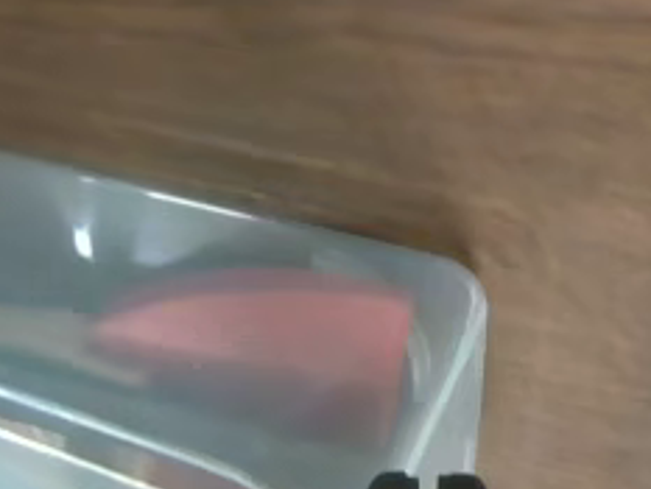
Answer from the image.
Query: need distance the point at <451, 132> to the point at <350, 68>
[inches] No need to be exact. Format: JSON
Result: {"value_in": 1}
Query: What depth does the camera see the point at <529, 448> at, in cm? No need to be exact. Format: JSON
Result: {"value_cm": 18}
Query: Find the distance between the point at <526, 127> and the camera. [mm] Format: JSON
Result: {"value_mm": 160}
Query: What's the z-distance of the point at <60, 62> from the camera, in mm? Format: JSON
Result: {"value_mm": 198}
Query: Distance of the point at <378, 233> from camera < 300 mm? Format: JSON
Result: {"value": true}
